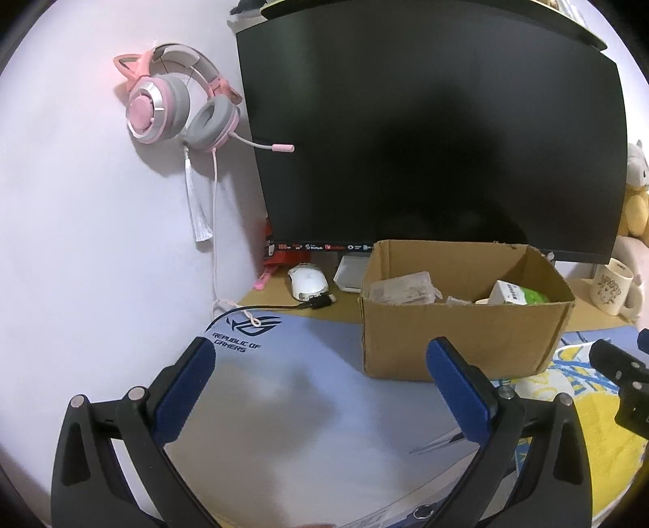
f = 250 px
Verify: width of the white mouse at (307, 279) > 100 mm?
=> no
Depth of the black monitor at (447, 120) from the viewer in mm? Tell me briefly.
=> It's 234 mm away.
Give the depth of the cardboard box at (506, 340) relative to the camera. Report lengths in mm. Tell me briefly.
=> The cardboard box at (506, 340) sits about 180 mm away.
